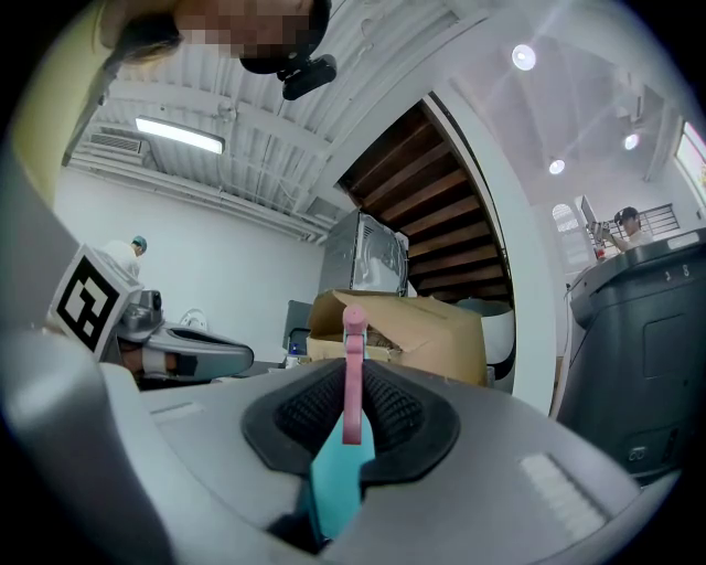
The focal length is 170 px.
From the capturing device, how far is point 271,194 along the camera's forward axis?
227.3 cm

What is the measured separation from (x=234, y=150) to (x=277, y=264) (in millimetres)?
1733

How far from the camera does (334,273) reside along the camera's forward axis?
1.215 m

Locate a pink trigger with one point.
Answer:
(354,371)

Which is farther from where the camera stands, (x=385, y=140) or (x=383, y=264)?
(x=385, y=140)

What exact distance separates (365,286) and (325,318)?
0.428 metres

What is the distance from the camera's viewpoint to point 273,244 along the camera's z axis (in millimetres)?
2571

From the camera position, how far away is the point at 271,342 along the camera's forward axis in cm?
228.1

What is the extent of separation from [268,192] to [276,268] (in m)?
1.204

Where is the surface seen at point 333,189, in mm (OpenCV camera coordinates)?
(-250, -1064, 1818)

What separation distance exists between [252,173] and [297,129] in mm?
1060

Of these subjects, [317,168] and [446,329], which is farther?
[317,168]

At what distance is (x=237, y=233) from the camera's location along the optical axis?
225.2 centimetres

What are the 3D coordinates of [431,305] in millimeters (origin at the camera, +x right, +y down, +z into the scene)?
(299, 100, 611)

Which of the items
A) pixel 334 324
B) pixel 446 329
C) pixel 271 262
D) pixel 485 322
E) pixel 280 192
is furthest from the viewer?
pixel 271 262

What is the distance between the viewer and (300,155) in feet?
5.277

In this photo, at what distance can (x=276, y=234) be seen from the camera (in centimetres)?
262.3

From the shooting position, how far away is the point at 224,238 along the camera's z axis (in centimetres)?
212.4
